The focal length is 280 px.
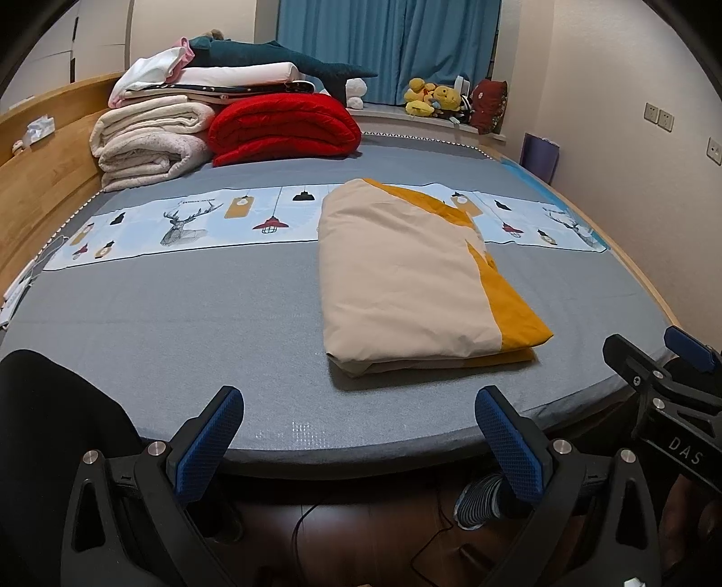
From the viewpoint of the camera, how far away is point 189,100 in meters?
0.678

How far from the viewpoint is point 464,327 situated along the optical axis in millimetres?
302

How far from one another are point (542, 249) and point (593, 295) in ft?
0.590

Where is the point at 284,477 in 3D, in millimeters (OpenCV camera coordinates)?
(-87, 194, 266)

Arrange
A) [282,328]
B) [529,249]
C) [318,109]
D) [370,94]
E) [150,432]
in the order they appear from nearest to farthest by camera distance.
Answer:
1. [150,432]
2. [282,328]
3. [529,249]
4. [318,109]
5. [370,94]

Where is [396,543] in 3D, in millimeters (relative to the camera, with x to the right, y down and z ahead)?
(74, 491, 417)

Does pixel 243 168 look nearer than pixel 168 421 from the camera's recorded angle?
No

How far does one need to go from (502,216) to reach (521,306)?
1.535 feet

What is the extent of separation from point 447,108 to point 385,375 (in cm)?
161.7

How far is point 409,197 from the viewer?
0.481 metres

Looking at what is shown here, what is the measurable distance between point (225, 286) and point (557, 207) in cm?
113.3

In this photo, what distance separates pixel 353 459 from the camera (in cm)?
26.2

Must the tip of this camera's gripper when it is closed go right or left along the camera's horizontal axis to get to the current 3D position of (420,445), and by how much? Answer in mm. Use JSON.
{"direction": "right", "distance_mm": 66}

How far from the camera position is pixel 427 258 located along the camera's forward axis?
0.374 meters

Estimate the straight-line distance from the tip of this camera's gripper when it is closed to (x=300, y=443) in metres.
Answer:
0.181

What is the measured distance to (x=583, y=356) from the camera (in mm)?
352

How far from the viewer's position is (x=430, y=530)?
0.443 meters

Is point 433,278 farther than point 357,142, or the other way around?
point 357,142

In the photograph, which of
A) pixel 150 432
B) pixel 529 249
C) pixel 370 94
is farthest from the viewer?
pixel 370 94

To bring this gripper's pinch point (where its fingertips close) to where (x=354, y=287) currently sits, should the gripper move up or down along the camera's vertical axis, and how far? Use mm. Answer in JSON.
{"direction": "up", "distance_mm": 57}

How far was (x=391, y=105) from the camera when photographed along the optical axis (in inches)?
64.38

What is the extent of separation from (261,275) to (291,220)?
0.639ft

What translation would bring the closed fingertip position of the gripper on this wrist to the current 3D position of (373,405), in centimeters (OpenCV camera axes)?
(1.5, 7.6, 16.9)

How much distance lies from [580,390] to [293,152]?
1070 mm

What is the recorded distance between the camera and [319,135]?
0.849 meters

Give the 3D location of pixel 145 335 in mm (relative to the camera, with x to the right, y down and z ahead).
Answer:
(-326, 43, 327)

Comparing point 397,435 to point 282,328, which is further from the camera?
point 282,328
